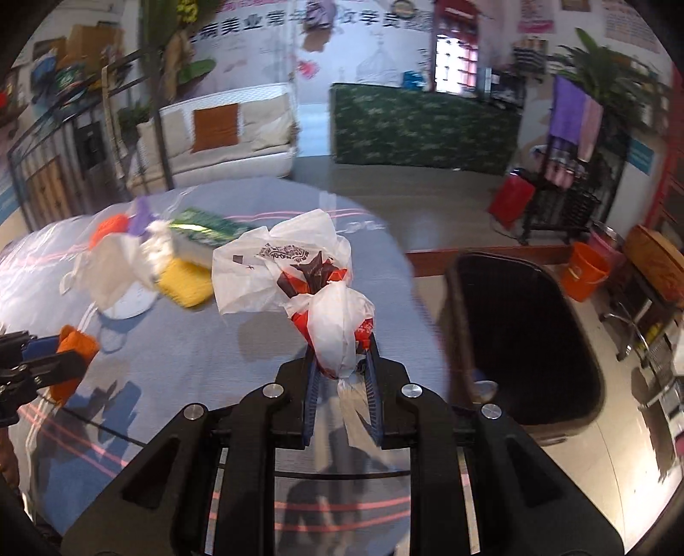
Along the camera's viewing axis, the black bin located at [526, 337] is 0.4 m out.
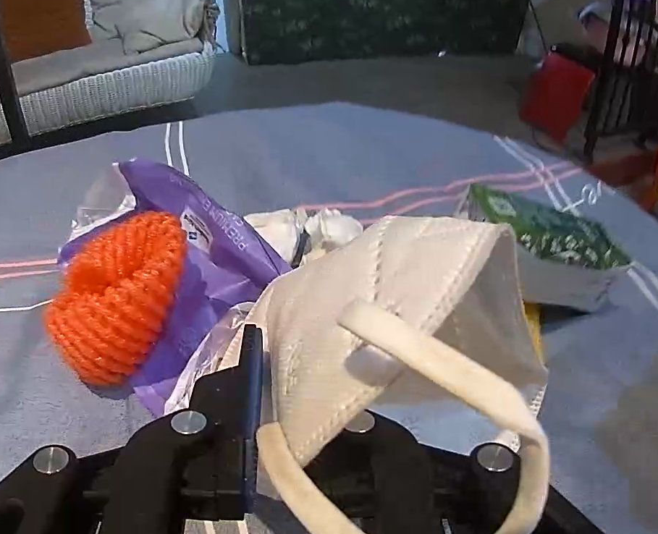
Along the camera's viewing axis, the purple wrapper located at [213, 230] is 0.2 m out.
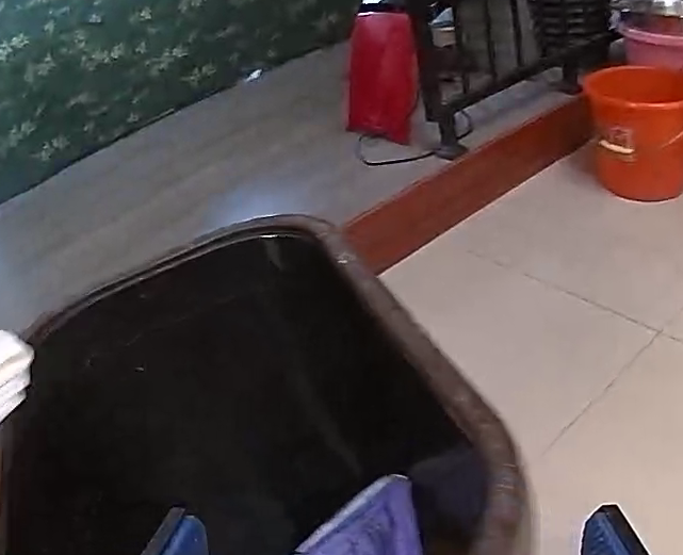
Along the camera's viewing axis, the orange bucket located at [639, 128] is 1.3 m out.
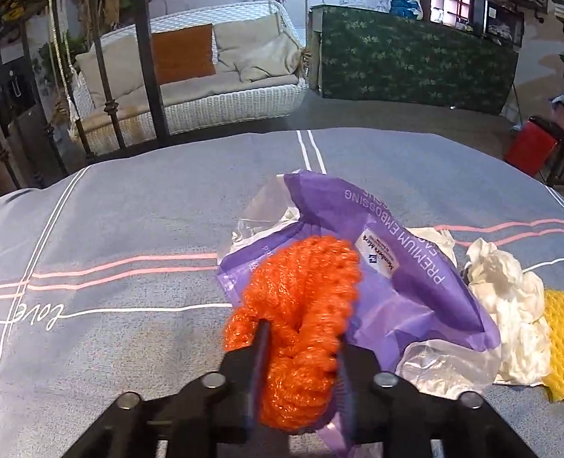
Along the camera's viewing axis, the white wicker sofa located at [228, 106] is 1.1 m out.
